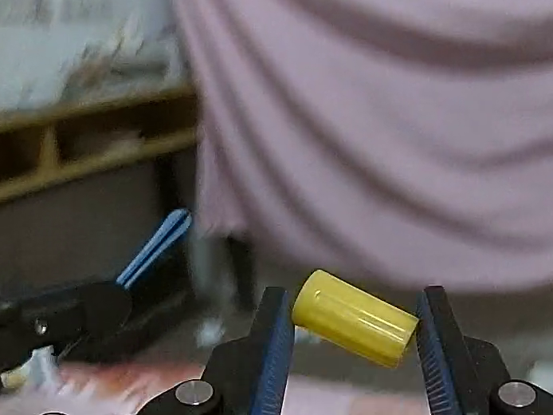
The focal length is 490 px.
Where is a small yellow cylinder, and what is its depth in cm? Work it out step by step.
Pixel: (354, 328)
Endpoints: (341, 348), (367, 293)
Size in pixels = sqrt((367 - 341)**2 + (348 - 293)**2) = 61 px
True size ~ 1.5 cm
Distance from the camera = focal length * true size / size in pixels = 490 * 1.5 / 61 = 12.0 cm
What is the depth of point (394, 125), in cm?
105.0
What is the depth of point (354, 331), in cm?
11.2
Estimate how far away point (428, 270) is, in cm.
104.4
